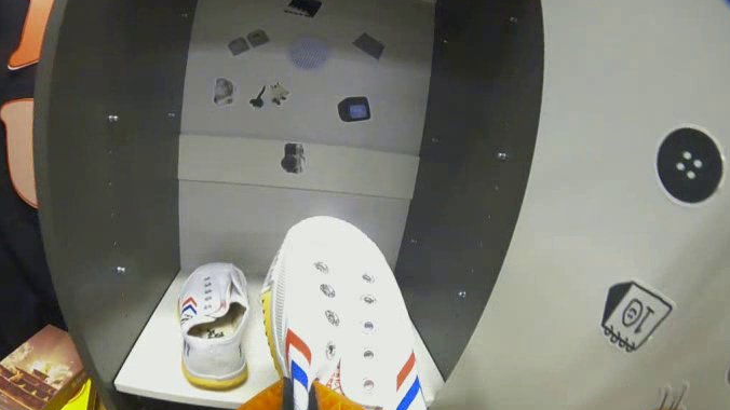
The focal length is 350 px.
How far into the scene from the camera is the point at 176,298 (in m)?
0.38

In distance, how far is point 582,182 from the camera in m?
0.19

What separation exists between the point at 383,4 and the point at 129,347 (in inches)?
24.23

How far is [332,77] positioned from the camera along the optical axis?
0.48 meters

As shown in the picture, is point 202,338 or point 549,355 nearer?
point 549,355

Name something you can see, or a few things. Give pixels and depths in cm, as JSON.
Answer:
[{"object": "shoe cabinet", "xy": [110, 159], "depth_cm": 24.5}]

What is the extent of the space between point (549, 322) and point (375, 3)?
518 millimetres

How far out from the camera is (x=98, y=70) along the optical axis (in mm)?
199

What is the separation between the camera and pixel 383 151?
1.712ft

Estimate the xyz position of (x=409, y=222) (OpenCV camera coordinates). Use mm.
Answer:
(69, 30, 534)

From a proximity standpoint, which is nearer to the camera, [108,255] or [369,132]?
[108,255]

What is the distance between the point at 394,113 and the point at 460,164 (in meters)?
0.17

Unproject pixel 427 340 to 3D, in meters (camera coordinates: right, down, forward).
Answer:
(0.080, 0.181, 0.389)

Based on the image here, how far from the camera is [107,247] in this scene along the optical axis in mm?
244

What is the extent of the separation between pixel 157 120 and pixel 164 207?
0.437 feet

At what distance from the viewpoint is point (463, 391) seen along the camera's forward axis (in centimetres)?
27.0

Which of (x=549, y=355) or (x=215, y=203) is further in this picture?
(x=215, y=203)

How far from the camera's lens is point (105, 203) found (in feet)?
0.79
